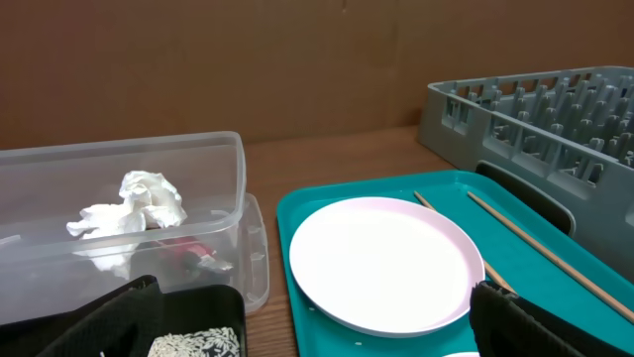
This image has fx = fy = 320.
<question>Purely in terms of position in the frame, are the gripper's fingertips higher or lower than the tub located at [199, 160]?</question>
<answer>The gripper's fingertips are lower in the frame.</answer>
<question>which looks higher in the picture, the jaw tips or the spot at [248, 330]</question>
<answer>The jaw tips are higher in the picture.</answer>
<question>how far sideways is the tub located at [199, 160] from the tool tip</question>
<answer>I'd say 14cm to the left.</answer>
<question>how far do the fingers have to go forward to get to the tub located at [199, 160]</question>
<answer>Still 28cm.</answer>
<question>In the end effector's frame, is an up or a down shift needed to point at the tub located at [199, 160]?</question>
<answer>It's down.</answer>
